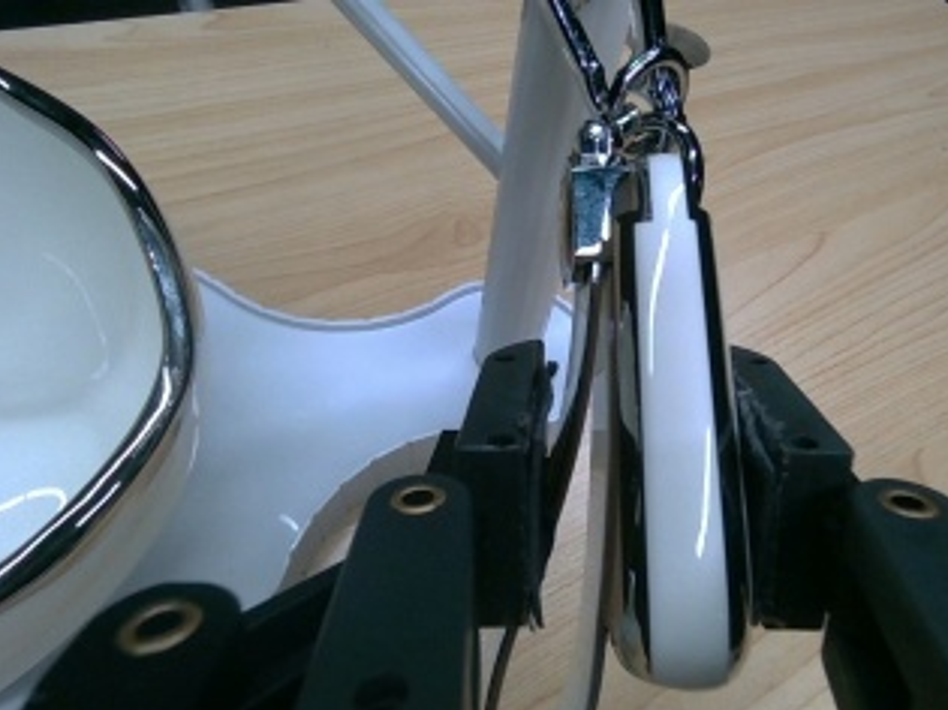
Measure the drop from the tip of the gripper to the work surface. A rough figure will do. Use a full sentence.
The fingertips are 8 centimetres off the work surface.

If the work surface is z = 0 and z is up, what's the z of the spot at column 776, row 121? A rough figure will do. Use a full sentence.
Measured up from the work surface, the spot at column 776, row 121 is at 0 centimetres.

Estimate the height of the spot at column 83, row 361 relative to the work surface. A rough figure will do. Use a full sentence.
Relative to the work surface, the height of the spot at column 83, row 361 is 3 centimetres.

